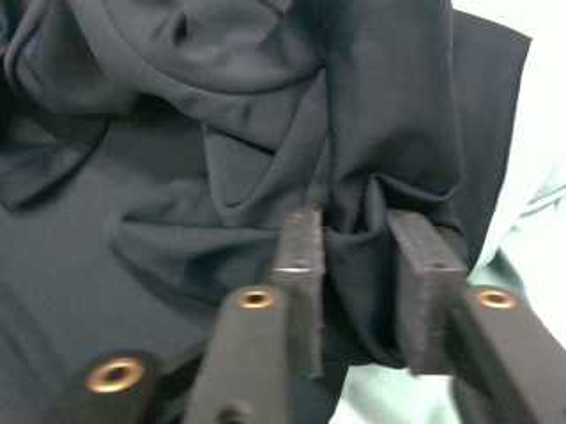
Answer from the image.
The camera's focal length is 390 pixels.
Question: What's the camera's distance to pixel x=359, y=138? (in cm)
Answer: It's roughly 9.2 centimetres from the lens.

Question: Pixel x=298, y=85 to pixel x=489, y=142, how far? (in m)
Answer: Best guess: 0.060 metres.

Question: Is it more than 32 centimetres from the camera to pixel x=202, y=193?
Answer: No.

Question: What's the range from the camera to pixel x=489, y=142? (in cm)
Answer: Maybe 11.0 centimetres.

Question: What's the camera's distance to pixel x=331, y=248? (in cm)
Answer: Pixel x=331, y=248 sits about 8.6 centimetres away.

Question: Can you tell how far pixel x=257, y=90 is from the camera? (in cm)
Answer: About 12.0 centimetres.

